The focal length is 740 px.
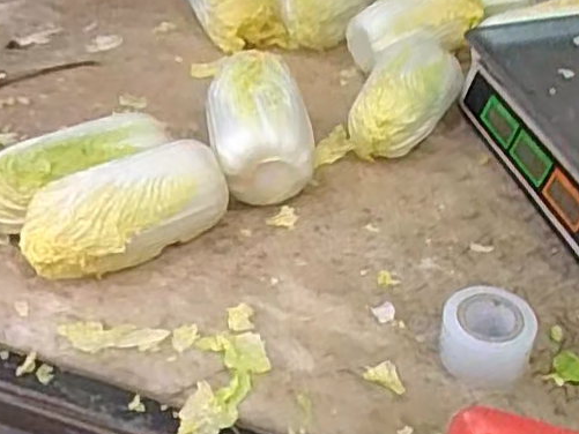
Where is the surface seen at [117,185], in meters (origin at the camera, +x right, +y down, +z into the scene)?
(-0.146, -0.027, 0.634)

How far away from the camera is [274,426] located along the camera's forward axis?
536 mm

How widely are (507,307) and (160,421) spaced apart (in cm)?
27.9

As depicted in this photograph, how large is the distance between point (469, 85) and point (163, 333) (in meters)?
0.456

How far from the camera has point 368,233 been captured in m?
0.694

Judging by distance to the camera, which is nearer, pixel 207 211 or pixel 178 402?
pixel 178 402

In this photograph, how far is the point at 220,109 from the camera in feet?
2.534

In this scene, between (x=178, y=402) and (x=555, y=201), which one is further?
(x=555, y=201)

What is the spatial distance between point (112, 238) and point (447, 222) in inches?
12.28

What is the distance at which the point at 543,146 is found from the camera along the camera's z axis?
68.4 cm

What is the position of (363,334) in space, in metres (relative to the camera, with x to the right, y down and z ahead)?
(0.060, 0.095, 0.593)

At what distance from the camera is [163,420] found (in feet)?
1.846

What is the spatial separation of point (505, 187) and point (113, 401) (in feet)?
1.380

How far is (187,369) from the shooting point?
57.7 centimetres

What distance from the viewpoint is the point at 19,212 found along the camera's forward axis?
0.669 m

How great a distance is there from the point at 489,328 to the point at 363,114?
0.279 meters

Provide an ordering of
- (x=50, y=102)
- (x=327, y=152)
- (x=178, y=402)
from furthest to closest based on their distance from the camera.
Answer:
(x=50, y=102) → (x=327, y=152) → (x=178, y=402)

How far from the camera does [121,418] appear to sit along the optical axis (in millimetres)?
567

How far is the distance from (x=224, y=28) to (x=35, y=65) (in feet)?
0.821

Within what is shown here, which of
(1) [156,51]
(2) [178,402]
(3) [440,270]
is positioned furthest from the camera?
(1) [156,51]

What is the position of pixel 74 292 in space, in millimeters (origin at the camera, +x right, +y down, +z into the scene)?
(-185, 65, 650)

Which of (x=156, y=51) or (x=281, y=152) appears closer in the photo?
(x=281, y=152)

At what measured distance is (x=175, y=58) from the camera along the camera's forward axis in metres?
1.007
